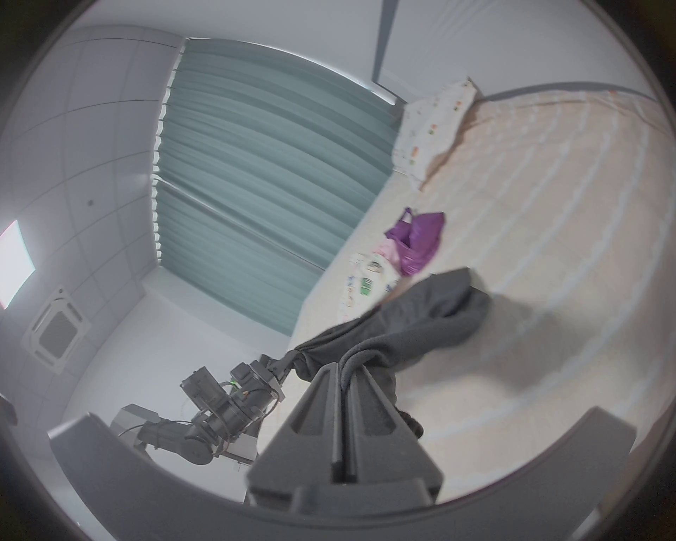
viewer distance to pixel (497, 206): 27.3cm.
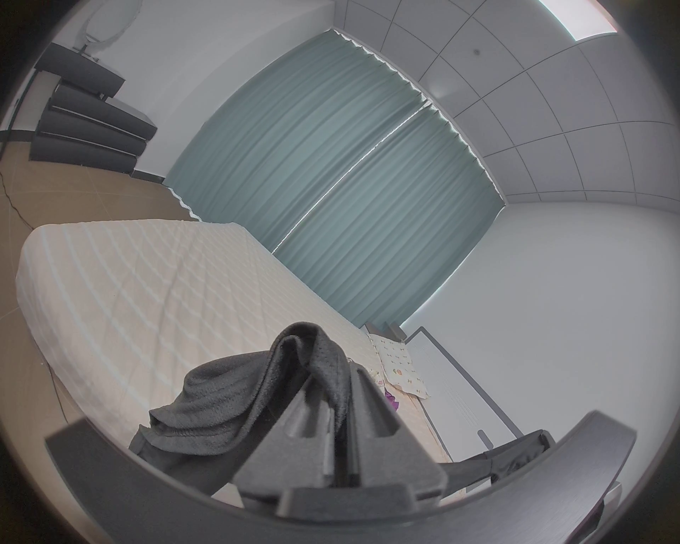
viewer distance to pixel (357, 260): 194.4cm.
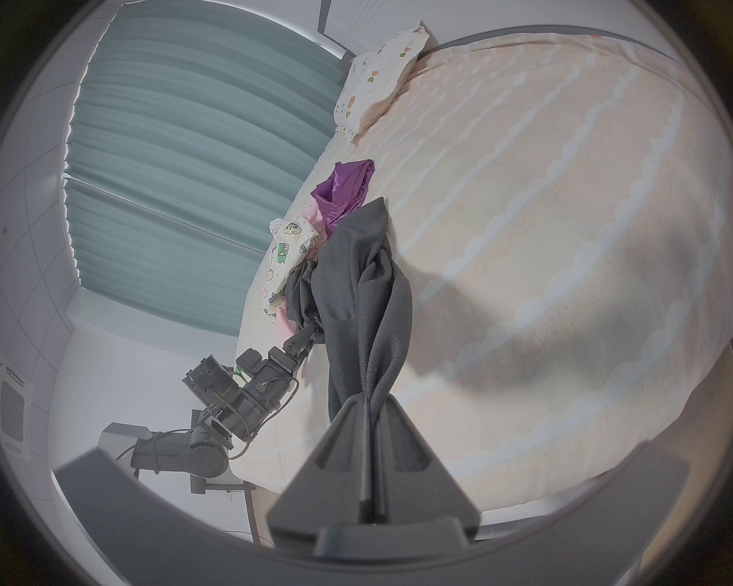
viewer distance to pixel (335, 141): 85.1cm.
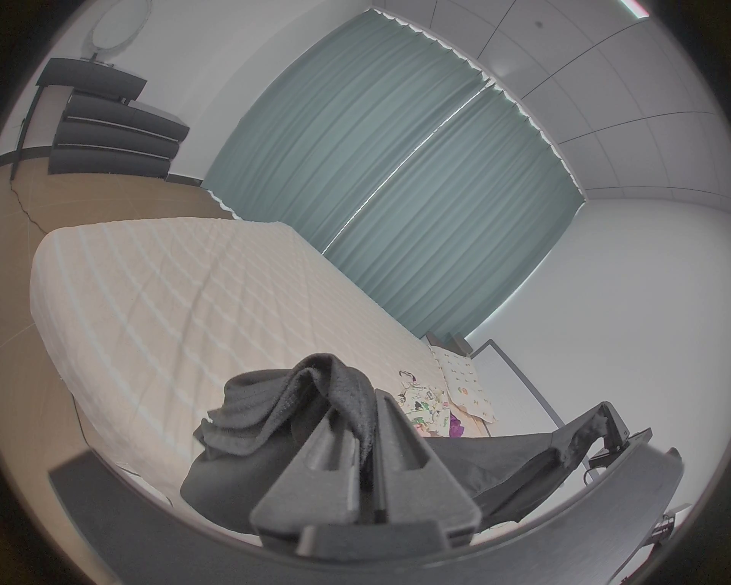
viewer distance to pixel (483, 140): 137.9cm.
